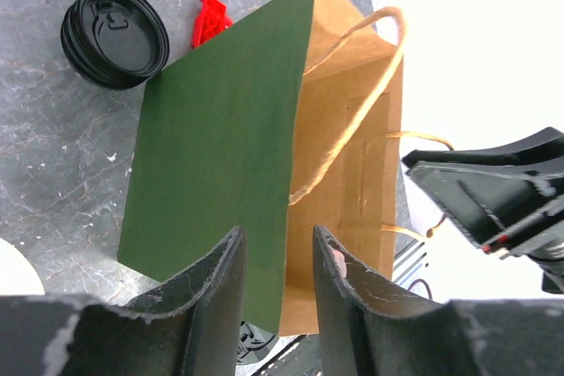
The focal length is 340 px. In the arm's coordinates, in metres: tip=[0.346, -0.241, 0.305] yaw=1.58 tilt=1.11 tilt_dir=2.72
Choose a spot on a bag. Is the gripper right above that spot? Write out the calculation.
Bag: pixel (244, 123)
Going straight down, the gripper lands at: (107, 220)
Offset right in the image ~ 0.024 m
Offset up in the image ~ 0.065 m
Image right, in the arm's axes = (cos(yaw), sin(yaw)) = (cos(1.58), sin(1.58)) = (-0.009, 1.000)
Image up, in the arm's axes = (-sin(yaw), cos(yaw)) = (-1.000, -0.009)
Move = offset right * image right + offset up * image up = 0.024 * (-0.009, 1.000) + 0.065 * (-1.000, -0.009) = (-0.065, 0.023) m
Goal = tip + move = (0.346, -0.241) + (-0.065, 0.023) = (0.281, -0.218) m
Length of the move = sqrt((-0.065)**2 + 0.023**2) = 0.069 m
Lined up (within 0.02 m)? 0.069 >= 0.02, so no
